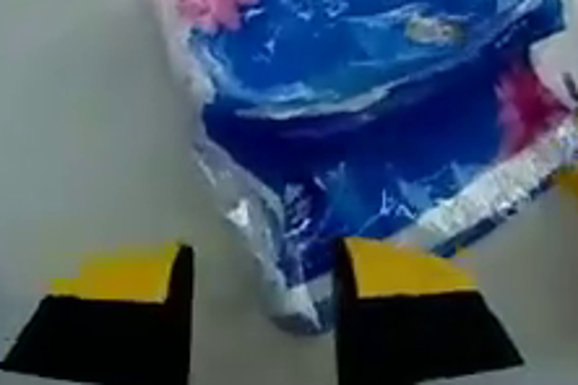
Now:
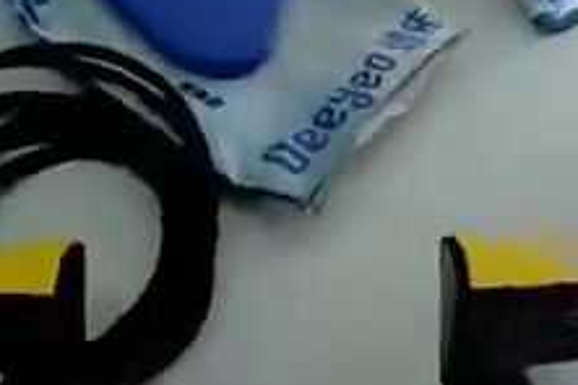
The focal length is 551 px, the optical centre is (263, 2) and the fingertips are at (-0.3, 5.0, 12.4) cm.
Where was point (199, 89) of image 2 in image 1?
out of view
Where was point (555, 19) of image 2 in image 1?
[314, 323]
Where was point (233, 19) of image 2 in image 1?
out of view
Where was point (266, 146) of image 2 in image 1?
out of view
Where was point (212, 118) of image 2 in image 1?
out of view
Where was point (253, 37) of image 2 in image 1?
out of view
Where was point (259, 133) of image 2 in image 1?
out of view
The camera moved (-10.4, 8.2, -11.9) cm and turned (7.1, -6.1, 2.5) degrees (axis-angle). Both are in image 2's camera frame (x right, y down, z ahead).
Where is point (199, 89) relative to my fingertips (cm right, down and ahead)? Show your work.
Same point in image 1: out of view, so can't triangulate
Estimated depth ≈ 17.9 cm
Right of the camera = (x - centre x) · depth / focal length = (199 - 263) · 17.9 / 551 = -2.1 cm
Down from the camera = (y - centre y) · depth / focal length = (89 - 2) · 17.9 / 551 = 2.8 cm
From the fingertips = (right, down, depth) - fingertips = (-2.1, 2.8, 17.9) - (-0.3, 5.0, 12.4) = (-1.8, -2.2, 5.5) cm
Between the fingers? no
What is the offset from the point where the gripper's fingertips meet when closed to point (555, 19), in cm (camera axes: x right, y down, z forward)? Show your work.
Same point in image 1: (314, 323)
Lens distortion: noticeable, but triangulation still works here
With the camera's turn undone = (314, 323) rotated by (-7.1, 6.1, -2.5) degrees = (398, 425)
Disparity in y = 425 - 19 = 406 px
Pixels from centre = 425 - 2 = 423 px
Depth = (focal length · move down - pixels from centre · move ahead) / disparity = (551 · 8.2 - 423 · (-11.9)) / 406 = (4518.2 - (-5033.7)) / 406 = 9551.9 / 406 = 23.5 cm
Right of the camera ≈ 13.9 cm
Down from the camera ≈ 0.8 cm
From the fingertips = (right, down, depth) - fingertips = (13.9, 0.8, 23.5) - (-0.3, 5.0, 12.4) = (14.2, -4.2, 11.1) cm
Between the fingers? no
